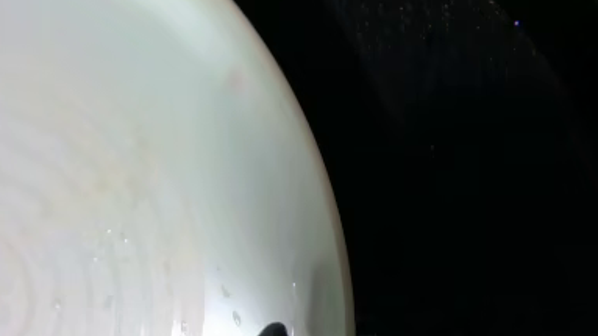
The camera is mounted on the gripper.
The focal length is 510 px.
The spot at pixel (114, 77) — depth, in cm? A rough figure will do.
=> It's 12 centimetres away.
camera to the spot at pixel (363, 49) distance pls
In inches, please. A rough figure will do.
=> Depth: 4 inches.
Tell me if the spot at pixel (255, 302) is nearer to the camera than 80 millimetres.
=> No.
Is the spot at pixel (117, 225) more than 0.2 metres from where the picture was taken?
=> No.
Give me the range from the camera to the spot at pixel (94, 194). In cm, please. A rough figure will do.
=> Around 12 centimetres.
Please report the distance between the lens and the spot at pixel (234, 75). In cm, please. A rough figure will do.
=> Approximately 11 centimetres.
